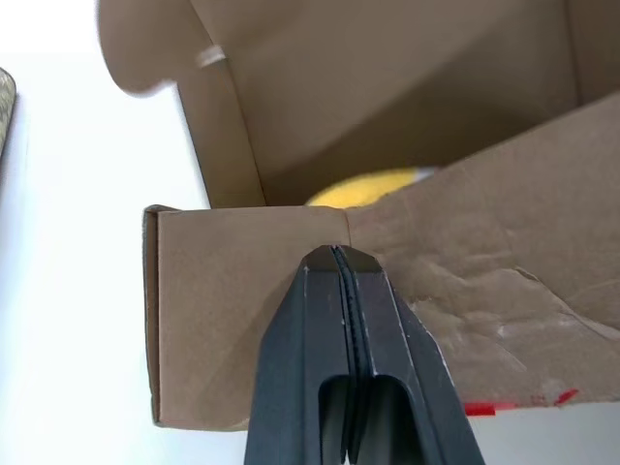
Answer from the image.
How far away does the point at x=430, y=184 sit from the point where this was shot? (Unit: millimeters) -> approx. 105 mm
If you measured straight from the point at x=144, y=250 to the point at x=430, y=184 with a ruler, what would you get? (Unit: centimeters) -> approx. 8.2 cm
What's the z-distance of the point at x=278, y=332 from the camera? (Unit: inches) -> approx. 2.7 in
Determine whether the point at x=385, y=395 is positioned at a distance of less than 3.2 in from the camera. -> yes
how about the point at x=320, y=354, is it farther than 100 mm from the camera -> no
